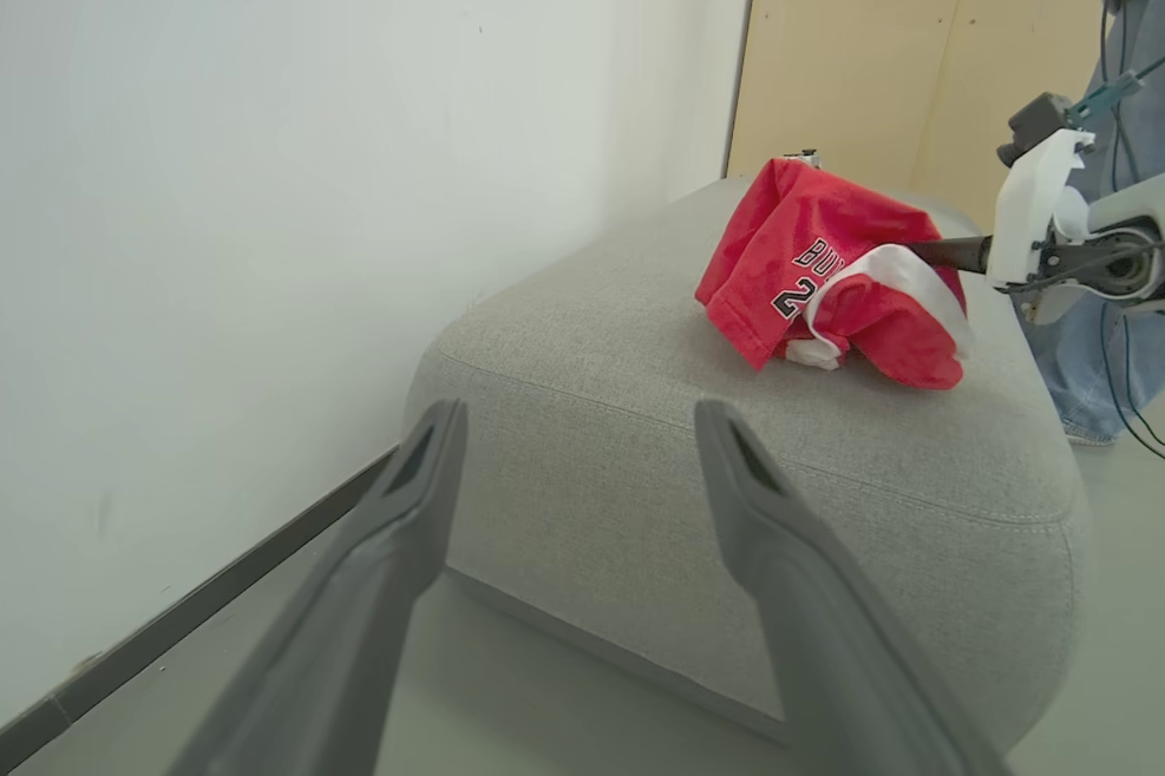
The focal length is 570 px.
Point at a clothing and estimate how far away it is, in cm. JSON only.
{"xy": [815, 290], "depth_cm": 40.8}
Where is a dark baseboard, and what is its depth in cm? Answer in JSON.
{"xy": [28, 732], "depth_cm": 48.2}
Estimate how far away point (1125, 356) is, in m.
0.909
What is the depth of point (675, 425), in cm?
44.0
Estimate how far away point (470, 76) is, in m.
0.782
